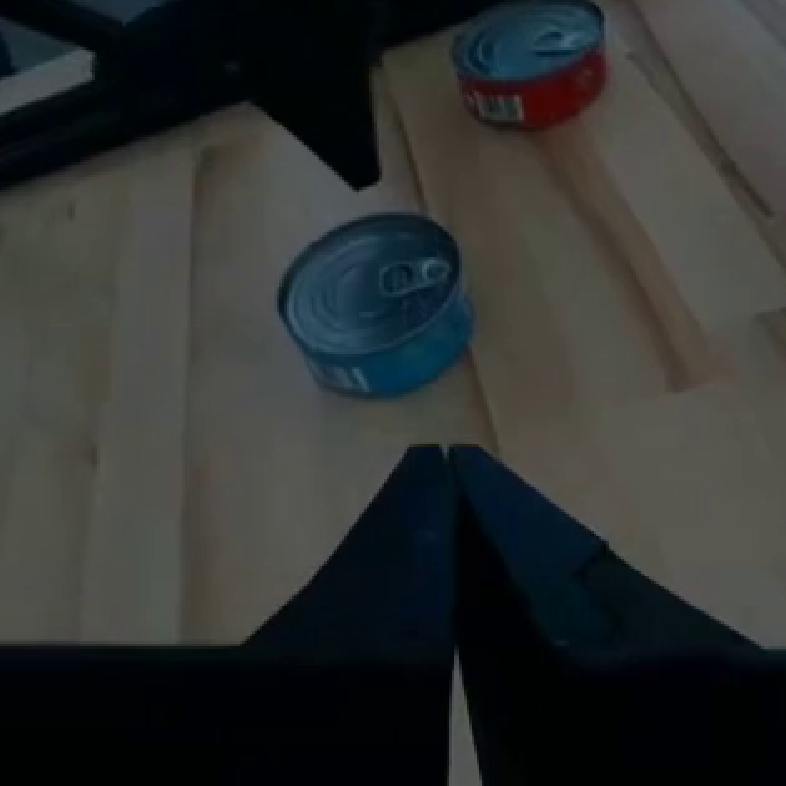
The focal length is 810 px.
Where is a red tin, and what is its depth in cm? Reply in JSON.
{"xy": [532, 58], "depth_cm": 44.2}
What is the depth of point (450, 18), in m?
0.552
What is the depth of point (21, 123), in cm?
62.0
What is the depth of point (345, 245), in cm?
38.6
